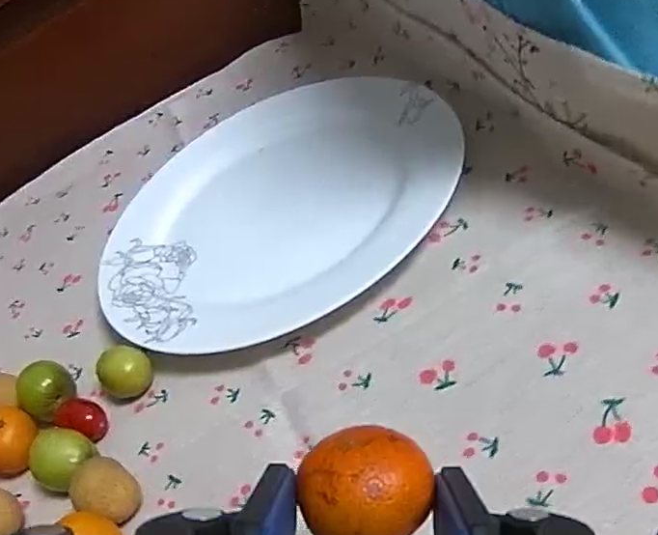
measured distance the surface at (211, 379) to the surface at (397, 169): 14 cm
farther object (the surface at (397, 169) | the surface at (90, 208)): The surface at (90, 208)
the surface at (211, 379) distance from lens: 31 cm
